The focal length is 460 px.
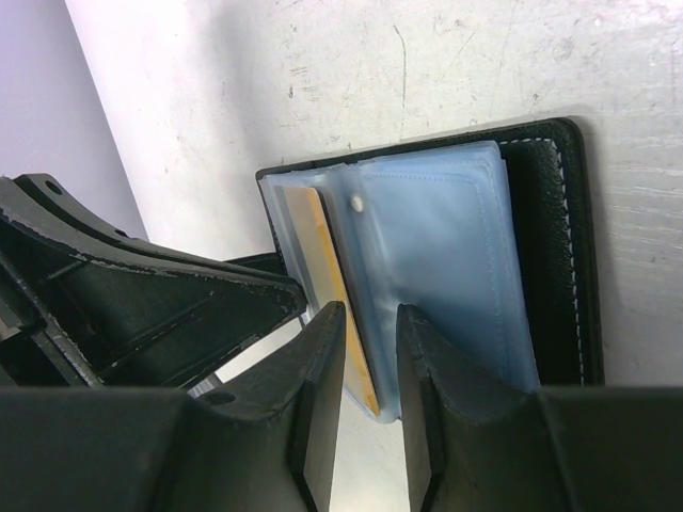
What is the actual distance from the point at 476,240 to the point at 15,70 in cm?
63.5

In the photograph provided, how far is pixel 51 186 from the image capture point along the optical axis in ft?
0.66

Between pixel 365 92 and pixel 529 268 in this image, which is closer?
pixel 529 268

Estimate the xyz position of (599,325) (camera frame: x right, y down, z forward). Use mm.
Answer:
(53, 14, 91)

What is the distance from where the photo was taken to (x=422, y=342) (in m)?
0.10

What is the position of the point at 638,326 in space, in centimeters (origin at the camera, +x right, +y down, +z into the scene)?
(5.9, 1.4, 8.6)

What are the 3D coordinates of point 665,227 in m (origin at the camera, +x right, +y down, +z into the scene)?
(0.057, -0.005, 0.076)

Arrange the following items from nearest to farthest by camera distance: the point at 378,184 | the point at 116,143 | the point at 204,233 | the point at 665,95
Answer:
1. the point at 665,95
2. the point at 378,184
3. the point at 204,233
4. the point at 116,143

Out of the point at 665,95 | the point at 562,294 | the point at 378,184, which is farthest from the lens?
the point at 378,184

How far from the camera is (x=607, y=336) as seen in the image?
0.09 metres

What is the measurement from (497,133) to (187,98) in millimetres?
232

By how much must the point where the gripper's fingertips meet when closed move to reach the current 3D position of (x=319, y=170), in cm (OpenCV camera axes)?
(-1.7, -4.8, 1.3)

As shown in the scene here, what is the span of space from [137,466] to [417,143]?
0.10 metres

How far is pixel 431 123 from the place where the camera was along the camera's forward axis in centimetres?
11.6

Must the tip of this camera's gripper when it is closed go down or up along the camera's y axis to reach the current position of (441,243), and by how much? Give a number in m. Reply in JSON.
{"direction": "up", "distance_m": 0.021}

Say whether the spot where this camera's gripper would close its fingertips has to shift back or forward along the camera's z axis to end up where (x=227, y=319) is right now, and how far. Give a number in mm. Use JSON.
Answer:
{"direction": "forward", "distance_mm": 46}

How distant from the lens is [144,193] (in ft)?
1.72

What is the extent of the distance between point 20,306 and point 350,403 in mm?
140

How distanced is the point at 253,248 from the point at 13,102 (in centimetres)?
46.6

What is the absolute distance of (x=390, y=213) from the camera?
133 millimetres

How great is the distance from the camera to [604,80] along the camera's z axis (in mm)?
77

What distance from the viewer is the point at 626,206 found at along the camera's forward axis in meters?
0.08

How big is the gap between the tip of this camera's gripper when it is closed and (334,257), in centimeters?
2.4

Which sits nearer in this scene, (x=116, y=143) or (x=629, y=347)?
(x=629, y=347)

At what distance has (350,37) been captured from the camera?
133mm

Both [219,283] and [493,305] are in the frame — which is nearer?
[493,305]
